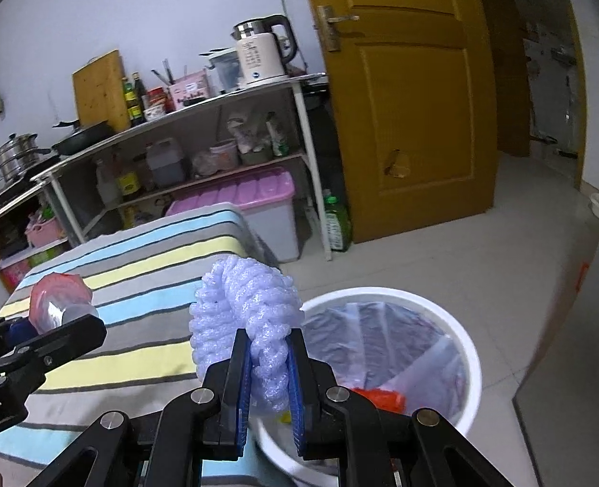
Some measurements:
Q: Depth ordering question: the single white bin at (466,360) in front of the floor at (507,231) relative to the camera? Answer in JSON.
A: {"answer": true}
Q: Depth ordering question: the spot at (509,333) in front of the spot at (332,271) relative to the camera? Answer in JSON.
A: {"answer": true}
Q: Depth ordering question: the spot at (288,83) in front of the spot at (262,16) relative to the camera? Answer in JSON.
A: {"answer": true}
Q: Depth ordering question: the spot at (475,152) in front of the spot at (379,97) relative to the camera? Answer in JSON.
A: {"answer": false}
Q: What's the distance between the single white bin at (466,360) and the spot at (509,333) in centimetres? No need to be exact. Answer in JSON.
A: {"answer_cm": 72}
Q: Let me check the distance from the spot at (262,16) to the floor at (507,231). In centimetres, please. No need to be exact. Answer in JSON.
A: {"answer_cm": 151}
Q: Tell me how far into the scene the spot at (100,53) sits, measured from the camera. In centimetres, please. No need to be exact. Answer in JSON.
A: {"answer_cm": 98}
